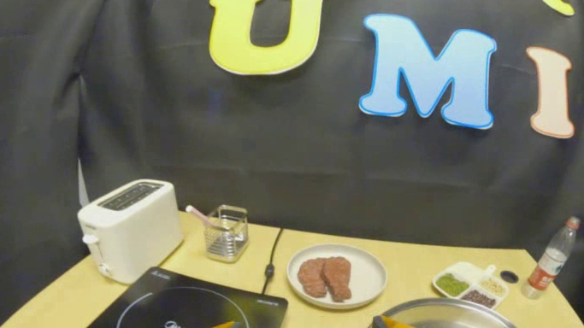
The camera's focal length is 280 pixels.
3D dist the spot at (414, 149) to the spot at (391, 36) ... 342 mm
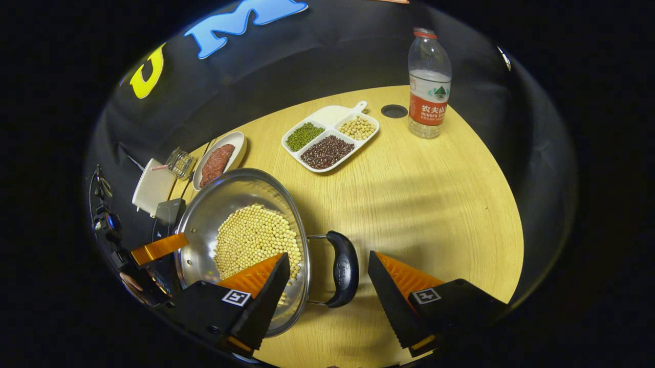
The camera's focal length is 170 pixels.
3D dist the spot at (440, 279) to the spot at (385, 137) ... 255 mm
